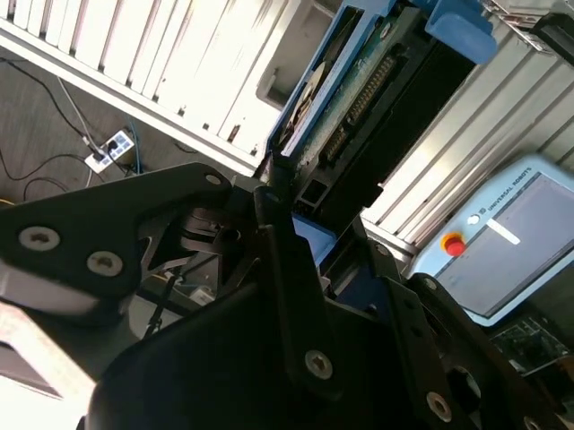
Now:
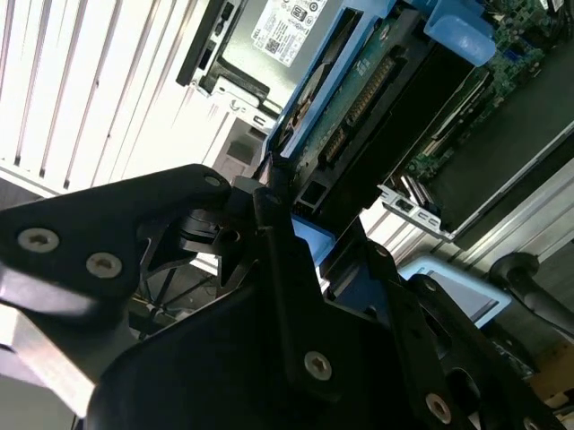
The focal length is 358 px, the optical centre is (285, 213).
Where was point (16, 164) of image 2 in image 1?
[41, 38]
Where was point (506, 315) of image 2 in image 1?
[540, 292]
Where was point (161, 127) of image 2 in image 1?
out of view
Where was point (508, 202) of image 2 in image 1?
out of view
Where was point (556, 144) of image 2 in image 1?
out of view
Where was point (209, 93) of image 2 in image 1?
out of view
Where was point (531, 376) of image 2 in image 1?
[566, 356]
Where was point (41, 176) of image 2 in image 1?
[72, 56]
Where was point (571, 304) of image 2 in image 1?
out of view
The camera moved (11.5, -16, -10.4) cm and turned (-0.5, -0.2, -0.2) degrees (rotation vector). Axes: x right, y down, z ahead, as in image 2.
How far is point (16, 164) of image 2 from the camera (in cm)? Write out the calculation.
Same point in image 1: (41, 38)
Lens distortion: small
With the camera's turn undone = (41, 38) rotated by (0.5, 0.2, 0.2) degrees = (42, 34)
Shift in y = 34 - 164 = -130 px
Pixels from centre = 34 - 213 = -179 px
Depth = (focal length * move down - pixels from centre * move ahead) / shift = (358 * (-16) - (-179) * (-10.4)) / (-130) = (-5728 - 1861.6) / (-130) = -7589.6 / (-130) = 58.4 cm
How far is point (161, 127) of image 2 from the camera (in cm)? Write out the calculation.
Same point in image 1: out of view, so can't triangulate
Estimated depth ~ 52.8 cm
